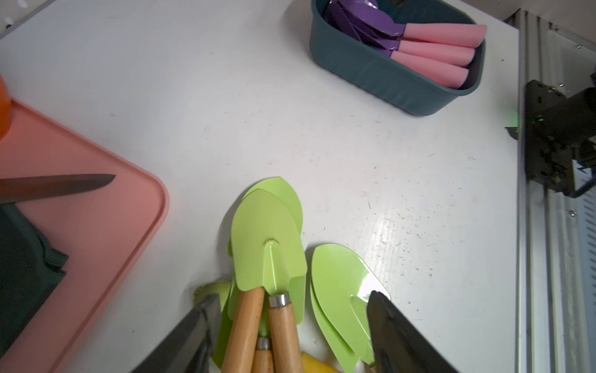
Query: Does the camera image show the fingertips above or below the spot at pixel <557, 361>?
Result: In the camera image, the fingertips are above the spot at pixel <557, 361>.
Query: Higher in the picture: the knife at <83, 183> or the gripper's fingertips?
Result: In the picture, the knife at <83, 183> appears higher than the gripper's fingertips.
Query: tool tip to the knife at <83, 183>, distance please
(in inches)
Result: Measured at the fingertips, my distance to the knife at <83, 183> is 10.0 inches.
